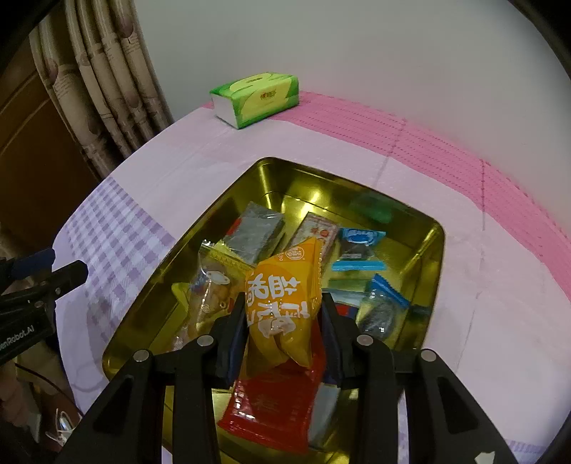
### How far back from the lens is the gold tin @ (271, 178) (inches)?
8.2

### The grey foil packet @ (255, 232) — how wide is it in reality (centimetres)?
4.0

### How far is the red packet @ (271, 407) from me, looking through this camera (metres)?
0.104

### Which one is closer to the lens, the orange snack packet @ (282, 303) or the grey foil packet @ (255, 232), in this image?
orange snack packet

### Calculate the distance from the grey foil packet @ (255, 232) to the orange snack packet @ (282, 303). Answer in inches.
3.6

